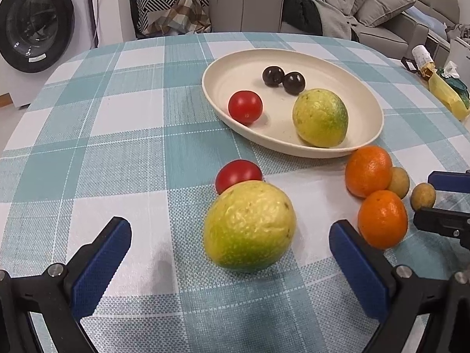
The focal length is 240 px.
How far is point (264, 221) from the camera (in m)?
0.10
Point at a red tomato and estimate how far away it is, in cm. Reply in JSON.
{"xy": [239, 170], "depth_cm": 15.1}
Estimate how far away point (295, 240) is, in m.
0.14
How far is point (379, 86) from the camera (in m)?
0.32
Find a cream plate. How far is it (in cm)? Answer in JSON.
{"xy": [232, 72], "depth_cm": 27.6}
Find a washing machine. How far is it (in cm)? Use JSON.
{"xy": [57, 25], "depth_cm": 76.6}
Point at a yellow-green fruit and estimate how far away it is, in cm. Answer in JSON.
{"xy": [250, 225], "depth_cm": 10.4}
